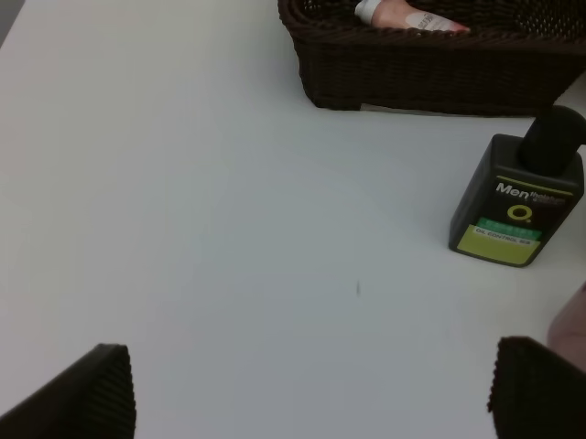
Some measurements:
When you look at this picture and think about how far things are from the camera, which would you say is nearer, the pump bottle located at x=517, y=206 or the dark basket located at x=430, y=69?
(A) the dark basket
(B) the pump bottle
(B) the pump bottle
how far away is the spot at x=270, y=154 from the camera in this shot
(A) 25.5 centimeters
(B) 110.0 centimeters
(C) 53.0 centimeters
(C) 53.0 centimeters
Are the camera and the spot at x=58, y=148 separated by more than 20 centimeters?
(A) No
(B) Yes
(B) Yes
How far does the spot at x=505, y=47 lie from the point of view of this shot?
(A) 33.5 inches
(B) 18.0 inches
(B) 18.0 inches
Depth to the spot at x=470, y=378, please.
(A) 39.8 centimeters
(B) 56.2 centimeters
(A) 39.8 centimeters
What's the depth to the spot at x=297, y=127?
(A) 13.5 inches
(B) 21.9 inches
(B) 21.9 inches
